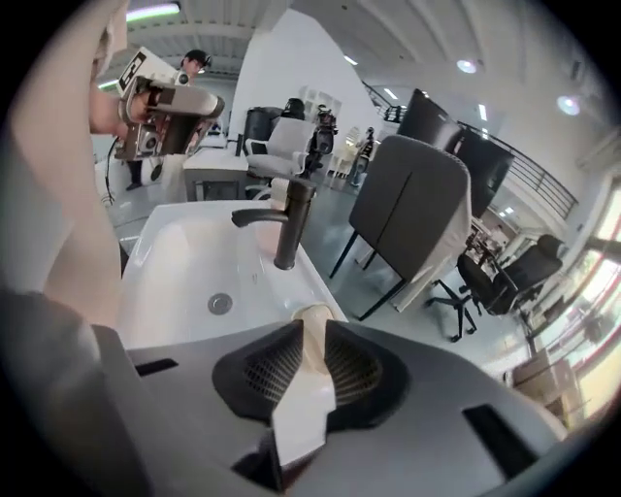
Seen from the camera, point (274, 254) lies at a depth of 32 cm.
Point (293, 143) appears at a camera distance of 130 cm.
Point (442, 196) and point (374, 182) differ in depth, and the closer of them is point (442, 196).
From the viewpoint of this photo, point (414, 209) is 39 cm away.
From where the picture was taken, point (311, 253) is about 116 cm away.
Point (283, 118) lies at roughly 126 cm from the camera.
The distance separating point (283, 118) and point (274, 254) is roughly 172 cm.
